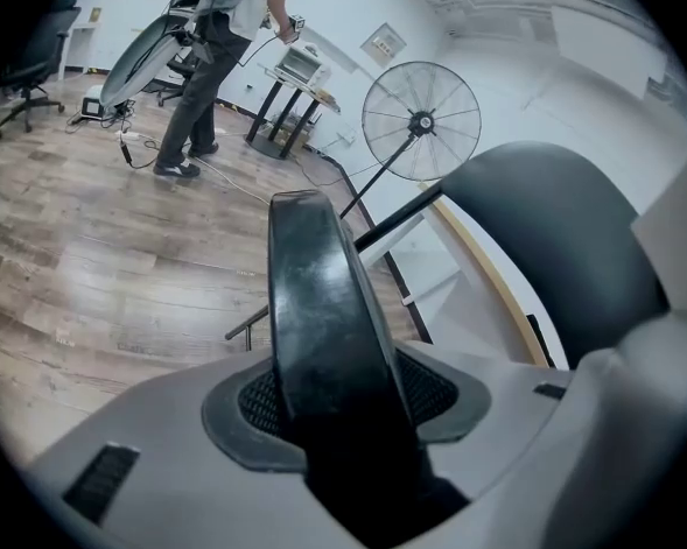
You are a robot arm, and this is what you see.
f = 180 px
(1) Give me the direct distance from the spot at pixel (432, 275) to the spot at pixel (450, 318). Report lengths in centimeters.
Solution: 39 centimeters
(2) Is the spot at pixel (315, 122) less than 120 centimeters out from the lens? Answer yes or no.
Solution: no
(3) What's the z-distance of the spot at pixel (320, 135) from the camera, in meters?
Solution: 2.30 meters
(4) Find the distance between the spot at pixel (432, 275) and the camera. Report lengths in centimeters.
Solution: 143 centimeters
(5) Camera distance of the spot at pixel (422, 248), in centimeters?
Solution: 152 centimeters
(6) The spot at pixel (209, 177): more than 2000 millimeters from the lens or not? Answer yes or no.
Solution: no
